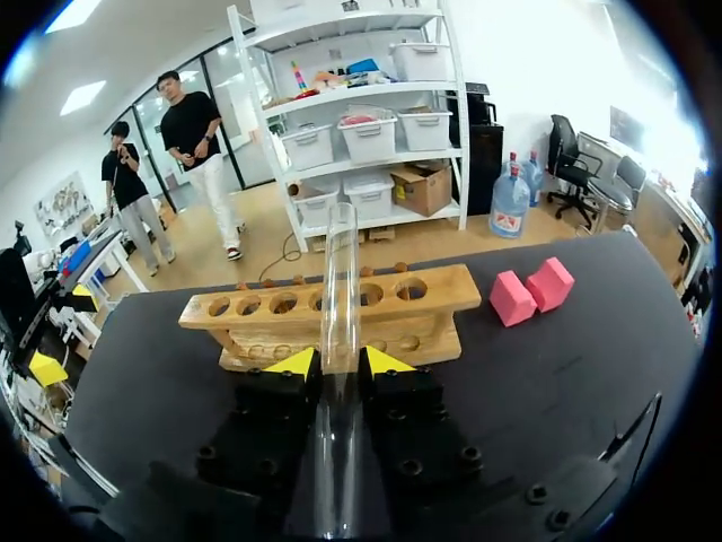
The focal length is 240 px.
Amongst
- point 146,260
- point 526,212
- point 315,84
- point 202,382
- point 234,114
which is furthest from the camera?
point 234,114

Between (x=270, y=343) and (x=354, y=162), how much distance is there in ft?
3.871

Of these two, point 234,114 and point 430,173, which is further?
point 234,114

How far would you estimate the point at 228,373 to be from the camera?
0.216 meters

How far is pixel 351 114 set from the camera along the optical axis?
40.22 inches

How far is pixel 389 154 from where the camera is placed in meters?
1.159

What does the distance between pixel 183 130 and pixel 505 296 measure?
206.9 cm

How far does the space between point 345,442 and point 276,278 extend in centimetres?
155.0

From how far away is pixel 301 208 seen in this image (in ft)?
4.910

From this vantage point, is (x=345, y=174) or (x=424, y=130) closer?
(x=424, y=130)

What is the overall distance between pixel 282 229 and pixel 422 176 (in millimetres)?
1278

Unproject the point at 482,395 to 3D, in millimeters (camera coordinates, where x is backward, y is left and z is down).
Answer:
(-154, -115, 113)

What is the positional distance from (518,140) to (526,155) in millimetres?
171

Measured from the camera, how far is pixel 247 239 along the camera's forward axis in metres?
2.046

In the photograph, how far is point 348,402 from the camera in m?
0.088

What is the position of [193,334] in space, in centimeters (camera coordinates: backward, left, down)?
(-26.4, 20.6, 9.8)

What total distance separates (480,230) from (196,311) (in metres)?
1.715

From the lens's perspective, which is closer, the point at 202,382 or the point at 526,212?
the point at 202,382

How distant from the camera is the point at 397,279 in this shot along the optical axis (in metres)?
0.163

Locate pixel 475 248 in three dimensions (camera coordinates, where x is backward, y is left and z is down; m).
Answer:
(-1.361, -0.825, -0.086)

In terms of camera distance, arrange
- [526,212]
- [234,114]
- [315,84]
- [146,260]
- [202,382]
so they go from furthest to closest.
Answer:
[234,114] → [146,260] → [526,212] → [315,84] → [202,382]

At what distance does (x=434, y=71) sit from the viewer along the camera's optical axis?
0.899 m

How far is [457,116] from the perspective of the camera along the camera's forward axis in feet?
4.079
